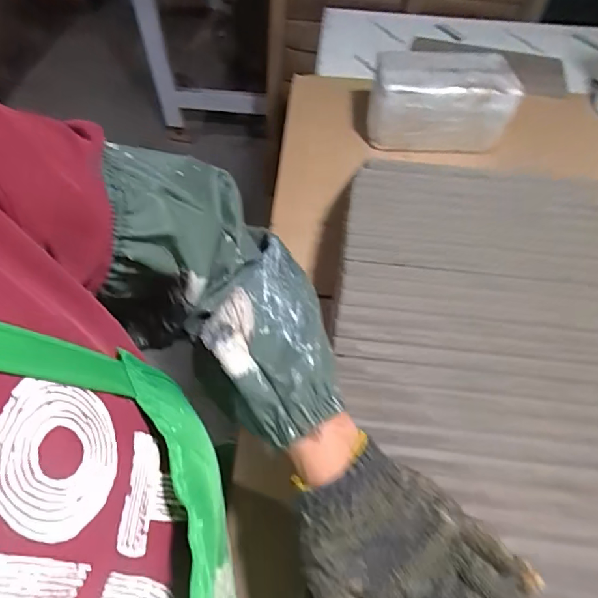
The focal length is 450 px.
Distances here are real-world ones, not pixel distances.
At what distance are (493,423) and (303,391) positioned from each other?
0.174 m

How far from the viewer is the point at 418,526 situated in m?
0.274

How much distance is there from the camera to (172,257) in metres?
0.275

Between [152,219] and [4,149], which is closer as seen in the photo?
[4,149]

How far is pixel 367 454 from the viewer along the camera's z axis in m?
0.287

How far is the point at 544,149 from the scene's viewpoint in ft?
2.261

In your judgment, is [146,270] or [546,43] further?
[546,43]

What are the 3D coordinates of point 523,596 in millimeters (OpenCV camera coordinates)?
(139, 185, 277)

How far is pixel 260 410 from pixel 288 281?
0.103 metres

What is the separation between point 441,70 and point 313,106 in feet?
0.749

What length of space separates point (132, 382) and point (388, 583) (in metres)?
0.187

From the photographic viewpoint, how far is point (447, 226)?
0.471m

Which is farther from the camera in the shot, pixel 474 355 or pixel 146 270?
pixel 474 355

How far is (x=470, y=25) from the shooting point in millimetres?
957

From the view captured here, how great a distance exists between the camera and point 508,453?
1.139 ft

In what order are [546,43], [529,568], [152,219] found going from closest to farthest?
[152,219] → [529,568] → [546,43]

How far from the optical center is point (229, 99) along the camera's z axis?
212.6 cm

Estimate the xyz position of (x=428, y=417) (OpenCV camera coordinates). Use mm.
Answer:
(105, 96, 361)

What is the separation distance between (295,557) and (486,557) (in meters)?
0.173

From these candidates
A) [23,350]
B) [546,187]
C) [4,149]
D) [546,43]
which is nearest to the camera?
[23,350]

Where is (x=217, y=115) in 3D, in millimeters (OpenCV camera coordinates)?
(-418, -938, 2282)

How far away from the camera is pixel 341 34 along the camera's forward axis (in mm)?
937

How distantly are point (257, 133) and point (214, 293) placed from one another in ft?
7.031
